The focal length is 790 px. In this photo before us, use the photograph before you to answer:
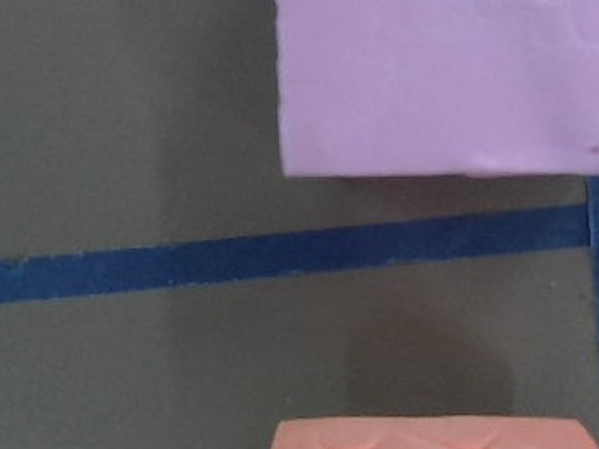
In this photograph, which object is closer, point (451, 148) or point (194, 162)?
point (451, 148)

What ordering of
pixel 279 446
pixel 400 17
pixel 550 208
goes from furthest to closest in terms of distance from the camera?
pixel 550 208 → pixel 279 446 → pixel 400 17

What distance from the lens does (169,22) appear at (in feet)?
0.579

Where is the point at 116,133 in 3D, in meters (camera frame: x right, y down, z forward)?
(-0.040, -0.020, 0.180)

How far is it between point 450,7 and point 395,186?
0.065 m

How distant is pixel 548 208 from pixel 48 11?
0.118 m

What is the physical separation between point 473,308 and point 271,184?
5.3cm

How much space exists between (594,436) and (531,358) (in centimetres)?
2.4

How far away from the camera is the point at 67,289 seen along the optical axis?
184 millimetres

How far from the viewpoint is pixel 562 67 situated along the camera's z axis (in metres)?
0.114

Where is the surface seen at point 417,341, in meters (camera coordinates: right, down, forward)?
(0.027, 0.026, 0.178)

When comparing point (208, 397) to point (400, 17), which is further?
point (208, 397)

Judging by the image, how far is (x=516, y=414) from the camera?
6.99 inches

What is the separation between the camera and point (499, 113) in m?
0.115

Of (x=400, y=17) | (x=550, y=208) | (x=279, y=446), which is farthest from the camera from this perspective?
(x=550, y=208)

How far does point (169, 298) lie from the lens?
18.2 cm

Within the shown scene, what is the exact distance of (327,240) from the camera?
178 mm

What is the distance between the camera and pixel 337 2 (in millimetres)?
116

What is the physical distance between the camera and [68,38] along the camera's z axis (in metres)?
0.179

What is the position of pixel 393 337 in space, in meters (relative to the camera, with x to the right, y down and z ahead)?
(0.021, 0.026, 0.178)

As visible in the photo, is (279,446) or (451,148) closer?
(451,148)

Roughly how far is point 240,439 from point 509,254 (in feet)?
0.243

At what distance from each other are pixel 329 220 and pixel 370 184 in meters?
0.012
